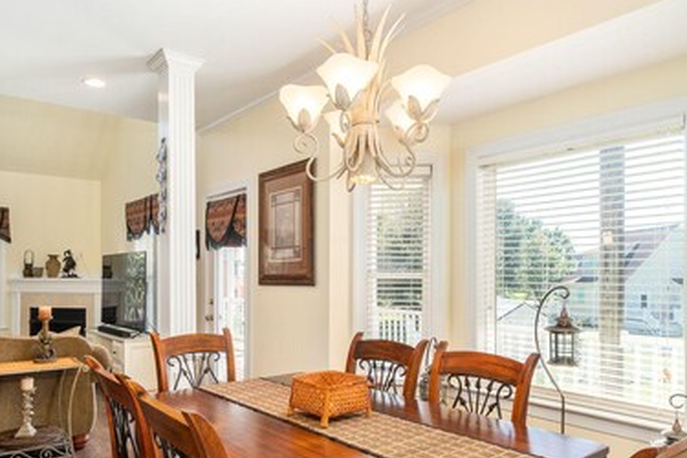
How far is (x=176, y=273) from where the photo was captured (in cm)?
338

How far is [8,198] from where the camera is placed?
718 cm

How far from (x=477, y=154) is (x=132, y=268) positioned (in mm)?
3772

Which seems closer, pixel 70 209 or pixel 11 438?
pixel 11 438

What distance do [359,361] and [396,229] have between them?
1389 millimetres

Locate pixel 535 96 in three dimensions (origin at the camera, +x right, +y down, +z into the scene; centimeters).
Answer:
(110, -75, 322)

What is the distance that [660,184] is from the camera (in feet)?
9.13

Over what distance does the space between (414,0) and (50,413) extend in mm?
3518

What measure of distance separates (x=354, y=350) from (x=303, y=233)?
1461 mm

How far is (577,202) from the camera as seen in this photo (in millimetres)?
3106

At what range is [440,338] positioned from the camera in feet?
11.8

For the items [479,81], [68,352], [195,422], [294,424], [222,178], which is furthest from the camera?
[222,178]

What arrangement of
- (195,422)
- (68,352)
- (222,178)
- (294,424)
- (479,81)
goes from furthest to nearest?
(222,178) → (68,352) → (479,81) → (294,424) → (195,422)

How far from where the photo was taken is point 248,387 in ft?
7.56

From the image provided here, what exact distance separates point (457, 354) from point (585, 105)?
170 centimetres

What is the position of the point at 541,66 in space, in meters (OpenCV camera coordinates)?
(0.96, -0.78, 2.76)

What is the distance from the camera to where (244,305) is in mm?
4591

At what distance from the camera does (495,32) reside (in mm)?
2687

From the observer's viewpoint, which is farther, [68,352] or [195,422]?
[68,352]

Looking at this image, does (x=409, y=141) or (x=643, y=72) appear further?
(x=643, y=72)

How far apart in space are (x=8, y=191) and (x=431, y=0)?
666 cm

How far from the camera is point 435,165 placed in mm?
3701

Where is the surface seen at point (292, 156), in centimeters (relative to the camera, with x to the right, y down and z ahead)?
(-38, -52, 396)
